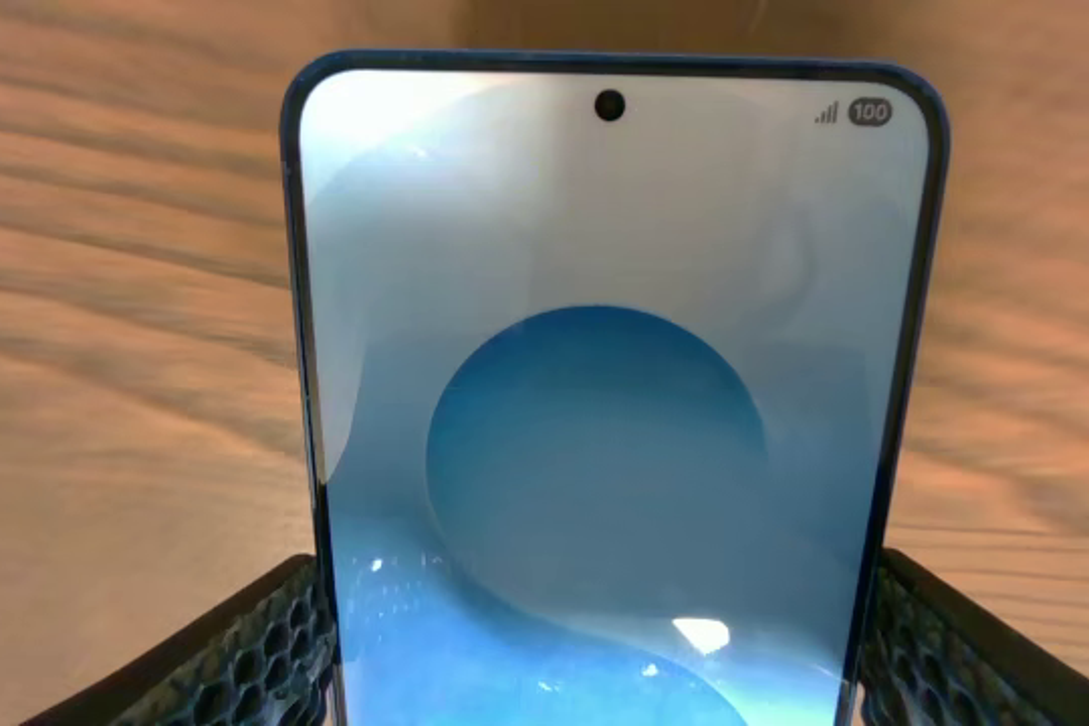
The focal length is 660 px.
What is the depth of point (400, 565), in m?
0.087
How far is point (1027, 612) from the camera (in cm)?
15.1
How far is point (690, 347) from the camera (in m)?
0.078
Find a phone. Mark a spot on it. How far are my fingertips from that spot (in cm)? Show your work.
Where the fingertips would meet: pixel (573, 595), depth ≈ 9.5 cm
Phone: pixel (612, 238), depth ≈ 7.5 cm
Ahead = object depth - fingertip depth = 7.5 - 9.5 = -2.0 cm
Right of the fingertips ≈ 0.5 cm
Down from the fingertips ≈ -4.8 cm
Total distance = √(ahead² + right² + down²) = √((-2.0)² + 0.5² + (-4.8)²) = 5.2 cm
